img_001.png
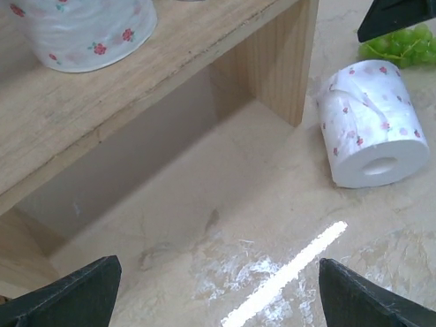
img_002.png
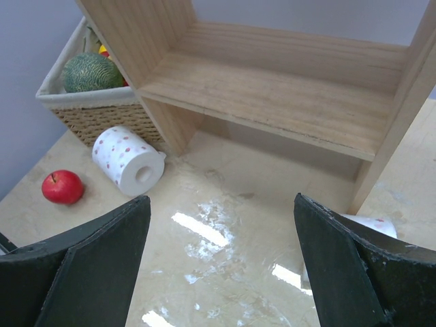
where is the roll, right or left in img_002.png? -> Left
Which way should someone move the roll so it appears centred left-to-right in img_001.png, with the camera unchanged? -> Left
